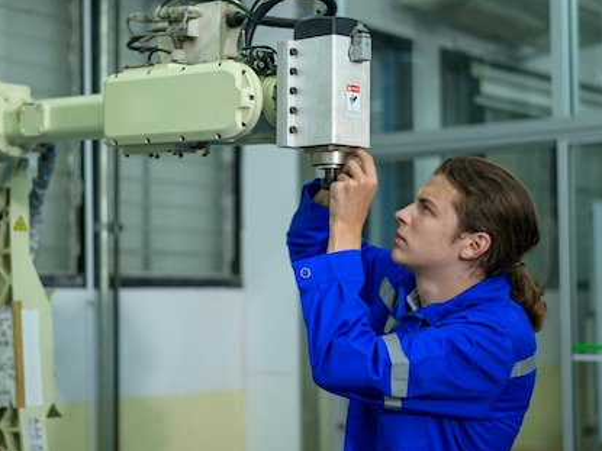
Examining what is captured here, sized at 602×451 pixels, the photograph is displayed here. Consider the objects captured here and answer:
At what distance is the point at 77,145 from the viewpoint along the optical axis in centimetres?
399

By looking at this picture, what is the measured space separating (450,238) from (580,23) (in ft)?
6.14

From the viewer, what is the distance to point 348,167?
83.8 inches

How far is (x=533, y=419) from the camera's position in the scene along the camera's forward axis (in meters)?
3.97

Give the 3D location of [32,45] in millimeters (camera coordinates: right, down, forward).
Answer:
(-956, -641, 3883)

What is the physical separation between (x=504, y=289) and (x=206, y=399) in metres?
2.31

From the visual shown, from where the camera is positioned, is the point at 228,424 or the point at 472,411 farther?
the point at 228,424

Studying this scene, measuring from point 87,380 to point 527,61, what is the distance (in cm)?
198

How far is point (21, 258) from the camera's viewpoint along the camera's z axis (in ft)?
8.96

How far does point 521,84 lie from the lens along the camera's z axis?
403 cm

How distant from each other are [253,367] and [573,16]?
1873 millimetres

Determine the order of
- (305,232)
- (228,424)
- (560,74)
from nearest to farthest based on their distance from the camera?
1. (305,232)
2. (560,74)
3. (228,424)

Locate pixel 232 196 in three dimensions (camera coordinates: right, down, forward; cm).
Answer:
(-29, -12, 460)

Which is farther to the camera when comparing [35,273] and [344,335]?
[35,273]

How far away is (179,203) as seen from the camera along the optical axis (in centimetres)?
442

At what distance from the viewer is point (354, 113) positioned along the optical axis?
2.09 meters

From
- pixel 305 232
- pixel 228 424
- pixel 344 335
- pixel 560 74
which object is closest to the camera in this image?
pixel 344 335

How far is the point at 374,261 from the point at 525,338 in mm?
483

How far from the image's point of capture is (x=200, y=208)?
451 cm

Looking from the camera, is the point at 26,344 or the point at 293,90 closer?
the point at 293,90

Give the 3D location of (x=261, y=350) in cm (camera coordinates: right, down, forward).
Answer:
(-16, 51, 448)

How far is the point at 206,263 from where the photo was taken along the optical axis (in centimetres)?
452

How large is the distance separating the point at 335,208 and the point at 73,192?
6.78 ft
